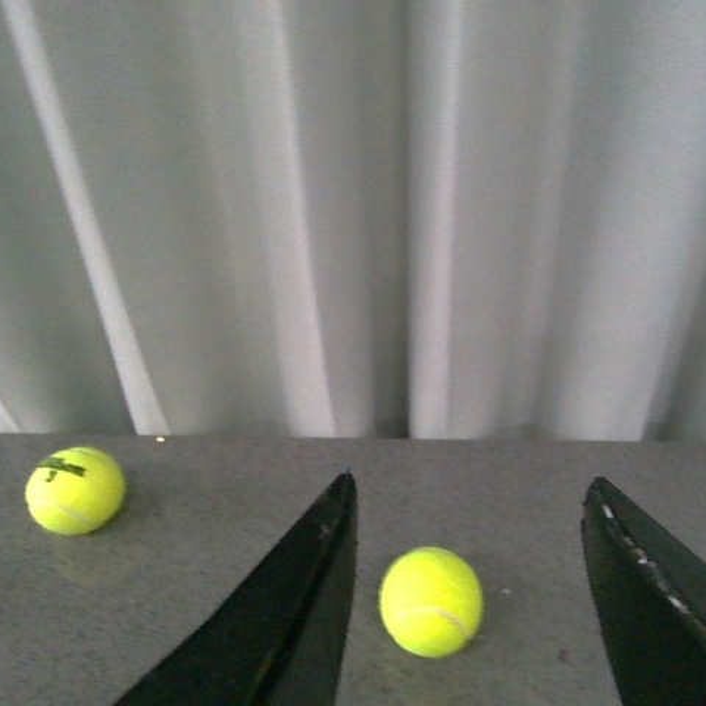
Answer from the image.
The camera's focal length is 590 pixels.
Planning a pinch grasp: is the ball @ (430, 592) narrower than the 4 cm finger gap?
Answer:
no
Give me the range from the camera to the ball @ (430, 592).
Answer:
around 36 cm
